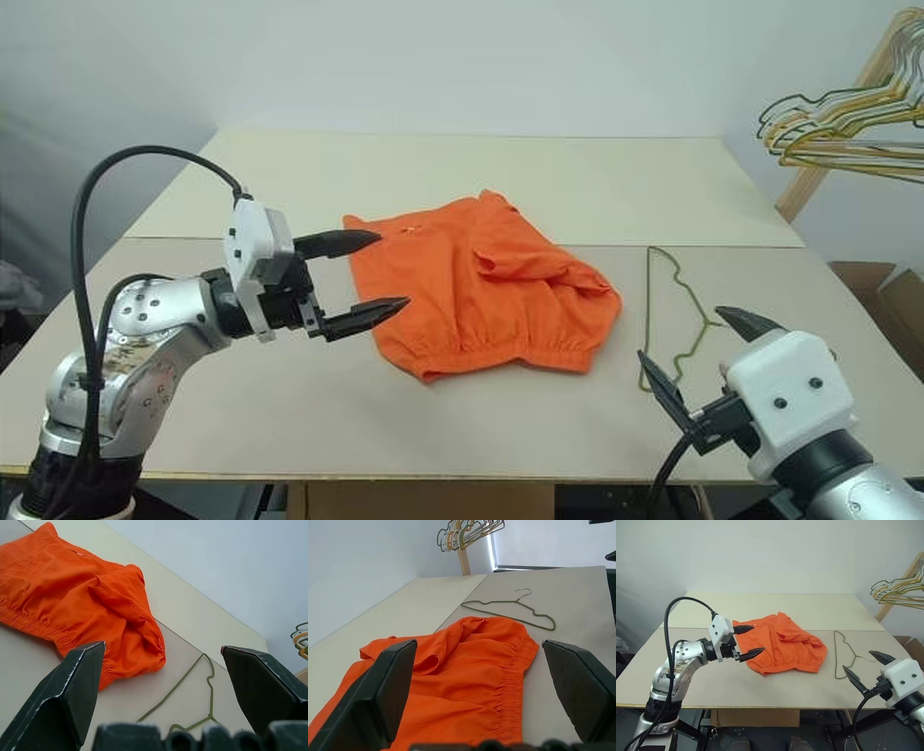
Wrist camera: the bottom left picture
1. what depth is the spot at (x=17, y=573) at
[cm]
Around 26.3 centimetres.
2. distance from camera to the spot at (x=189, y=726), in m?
Somewhere near 0.279 metres.
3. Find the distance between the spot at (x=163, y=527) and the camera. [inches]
23.6 inches from the camera.
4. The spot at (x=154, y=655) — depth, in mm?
Close to 311 millimetres.
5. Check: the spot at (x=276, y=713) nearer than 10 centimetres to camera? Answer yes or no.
Yes
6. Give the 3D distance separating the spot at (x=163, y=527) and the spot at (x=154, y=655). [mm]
It's about 472 millimetres.
